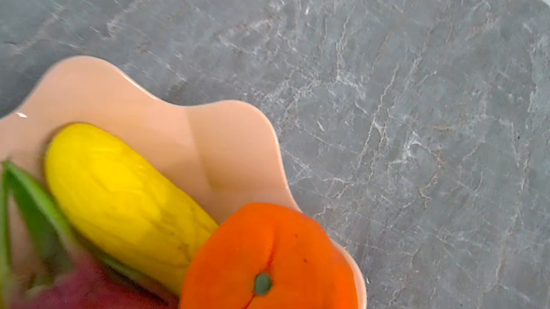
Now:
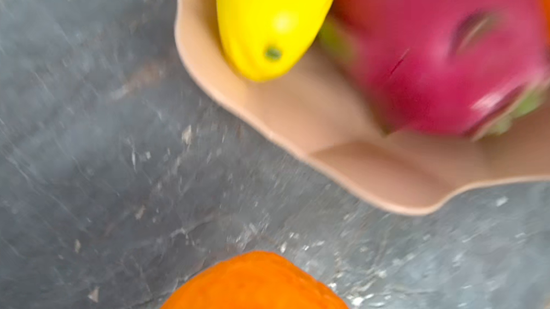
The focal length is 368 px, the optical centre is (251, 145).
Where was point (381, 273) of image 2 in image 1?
out of view
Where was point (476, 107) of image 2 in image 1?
out of view
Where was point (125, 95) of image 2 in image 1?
out of view
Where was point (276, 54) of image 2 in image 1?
out of view
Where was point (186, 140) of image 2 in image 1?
out of view
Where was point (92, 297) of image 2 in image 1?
out of view
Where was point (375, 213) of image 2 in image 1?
out of view
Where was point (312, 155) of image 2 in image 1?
out of view
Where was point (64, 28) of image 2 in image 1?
out of view
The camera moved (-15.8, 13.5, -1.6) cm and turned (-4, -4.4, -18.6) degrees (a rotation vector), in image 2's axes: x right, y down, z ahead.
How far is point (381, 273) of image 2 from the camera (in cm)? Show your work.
Match in image 1: out of view, so can't triangulate
Estimated depth ~ 20.7 cm
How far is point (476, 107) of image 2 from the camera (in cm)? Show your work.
Match in image 1: out of view, so can't triangulate
Estimated depth ~ 15.4 cm
